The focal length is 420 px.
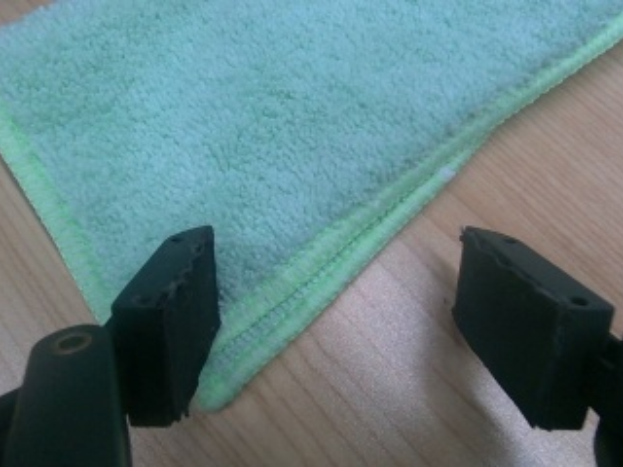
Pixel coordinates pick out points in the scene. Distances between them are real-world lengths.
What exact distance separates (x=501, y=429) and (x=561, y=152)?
3.18 inches

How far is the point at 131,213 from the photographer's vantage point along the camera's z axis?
0.340 ft

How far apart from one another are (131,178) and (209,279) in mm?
47

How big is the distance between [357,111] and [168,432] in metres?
0.095

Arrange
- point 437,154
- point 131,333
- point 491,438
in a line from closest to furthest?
point 131,333 → point 491,438 → point 437,154

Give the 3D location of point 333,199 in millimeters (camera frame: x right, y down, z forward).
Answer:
(6, -9, 110)

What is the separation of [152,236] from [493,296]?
0.072 meters

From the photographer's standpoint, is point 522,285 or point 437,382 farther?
point 437,382

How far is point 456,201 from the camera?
0.120 meters

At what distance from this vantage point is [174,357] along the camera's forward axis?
66 mm

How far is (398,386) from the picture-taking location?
0.329 ft

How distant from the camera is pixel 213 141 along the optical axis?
11.7 cm

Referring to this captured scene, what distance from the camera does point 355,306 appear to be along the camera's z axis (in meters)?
0.108

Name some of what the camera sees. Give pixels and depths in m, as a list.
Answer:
- towel [279,125]: 0.118 m

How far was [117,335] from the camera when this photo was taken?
64mm

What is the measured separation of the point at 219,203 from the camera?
0.110m

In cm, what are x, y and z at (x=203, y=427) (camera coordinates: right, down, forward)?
(-2.5, 4.5, 9.6)
